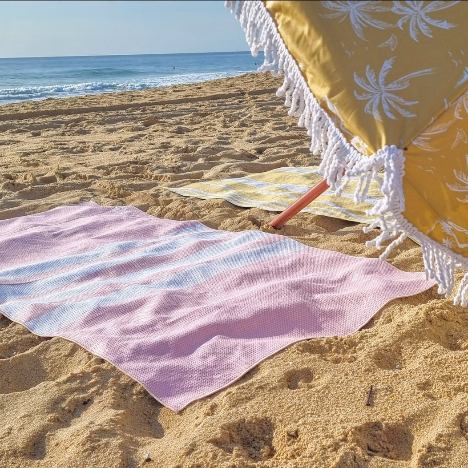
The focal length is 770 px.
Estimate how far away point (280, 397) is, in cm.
160.8
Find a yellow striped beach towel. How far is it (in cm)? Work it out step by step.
Position in the image: (285, 194)
Edge pixels: (169, 188), (377, 201)
Size in the image = sqrt((377 - 169)^2 + (201 - 188)^2) = 208 px
True size: about 79.8 cm
Distance from the camera = focal length * true size / size in the image = 770 * 79.8 / 208 = 295.4 cm
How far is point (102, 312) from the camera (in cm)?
200.3
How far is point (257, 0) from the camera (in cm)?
149.4
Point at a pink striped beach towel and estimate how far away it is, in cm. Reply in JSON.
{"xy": [154, 289], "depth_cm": 212.1}
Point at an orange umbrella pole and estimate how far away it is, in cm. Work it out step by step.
Position in the image: (299, 204)
Edge pixels: (272, 227), (328, 182)
Size in the image = sqrt((328 - 272)^2 + (227 - 182)^2) = 72 px
True size: about 22.6 cm
Distance from the camera = focal length * true size / size in the image = 770 * 22.6 / 72 = 241.7 cm
